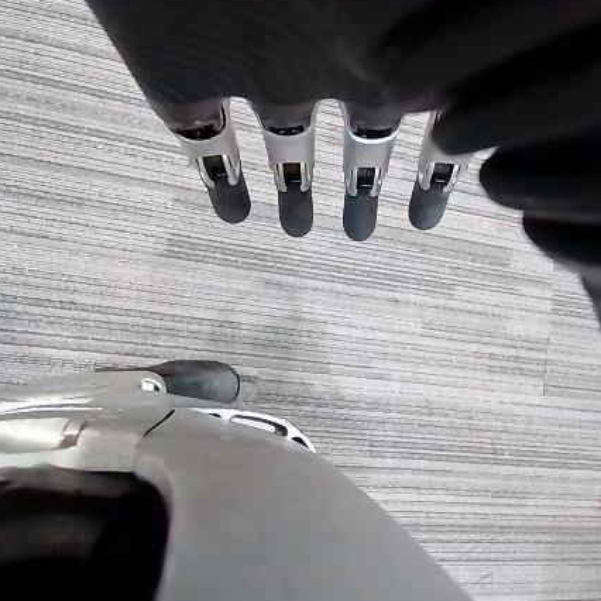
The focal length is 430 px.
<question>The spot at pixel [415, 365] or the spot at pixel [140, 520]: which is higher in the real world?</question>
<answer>spot at pixel [140, 520]</answer>
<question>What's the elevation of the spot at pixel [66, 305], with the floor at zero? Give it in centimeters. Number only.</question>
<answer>0.0</answer>
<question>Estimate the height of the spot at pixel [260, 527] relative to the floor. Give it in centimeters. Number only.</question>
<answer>49.1</answer>
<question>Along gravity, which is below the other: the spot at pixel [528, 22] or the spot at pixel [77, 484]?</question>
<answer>spot at pixel [77, 484]</answer>
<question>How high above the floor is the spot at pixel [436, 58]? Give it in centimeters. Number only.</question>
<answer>53.8</answer>
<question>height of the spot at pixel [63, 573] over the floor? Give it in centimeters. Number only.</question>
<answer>48.3</answer>
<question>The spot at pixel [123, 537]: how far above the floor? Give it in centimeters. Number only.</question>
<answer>47.7</answer>
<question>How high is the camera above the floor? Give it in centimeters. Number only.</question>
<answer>59.4</answer>
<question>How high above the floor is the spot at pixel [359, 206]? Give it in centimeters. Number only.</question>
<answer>43.3</answer>
